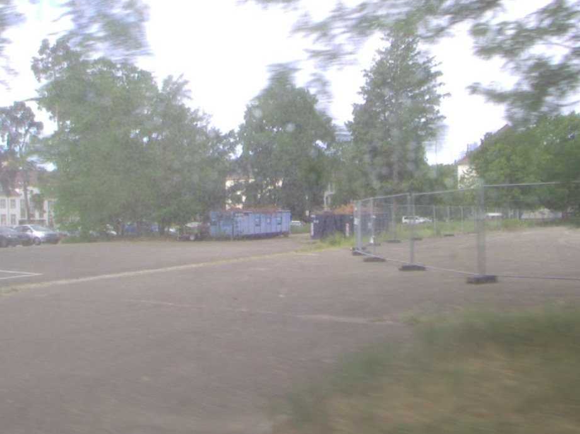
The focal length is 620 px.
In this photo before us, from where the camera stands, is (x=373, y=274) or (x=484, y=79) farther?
(x=373, y=274)

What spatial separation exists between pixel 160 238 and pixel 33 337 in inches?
1194

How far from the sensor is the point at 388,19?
75.4 inches

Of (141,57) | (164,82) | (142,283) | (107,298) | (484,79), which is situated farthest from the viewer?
(142,283)

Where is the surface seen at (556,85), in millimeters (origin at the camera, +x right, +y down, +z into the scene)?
(3434, -1635, 8211)

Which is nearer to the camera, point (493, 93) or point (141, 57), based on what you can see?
point (141, 57)

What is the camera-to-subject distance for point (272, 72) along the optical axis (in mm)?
4156

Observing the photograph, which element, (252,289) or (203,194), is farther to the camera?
(203,194)

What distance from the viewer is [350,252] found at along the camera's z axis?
25650 millimetres

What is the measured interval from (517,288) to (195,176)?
26649 millimetres

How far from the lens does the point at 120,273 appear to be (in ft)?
59.0

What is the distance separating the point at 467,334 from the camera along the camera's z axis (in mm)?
6000

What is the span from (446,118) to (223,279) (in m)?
11.4

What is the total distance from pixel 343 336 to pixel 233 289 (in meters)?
5.36

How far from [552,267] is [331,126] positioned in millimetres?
14524

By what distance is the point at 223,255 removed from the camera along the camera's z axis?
2457 cm

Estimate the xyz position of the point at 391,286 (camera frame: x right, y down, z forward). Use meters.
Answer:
(2.10, 1.41, 13.00)

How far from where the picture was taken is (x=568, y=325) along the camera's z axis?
20.1 ft

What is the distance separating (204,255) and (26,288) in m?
10.6

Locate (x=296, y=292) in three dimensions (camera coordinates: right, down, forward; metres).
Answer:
(0.13, 1.45, 12.24)

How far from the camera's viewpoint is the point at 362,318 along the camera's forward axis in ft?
31.1

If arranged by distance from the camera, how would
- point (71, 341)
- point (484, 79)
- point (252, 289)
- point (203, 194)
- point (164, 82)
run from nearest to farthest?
point (164, 82), point (71, 341), point (484, 79), point (252, 289), point (203, 194)

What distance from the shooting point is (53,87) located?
143 inches
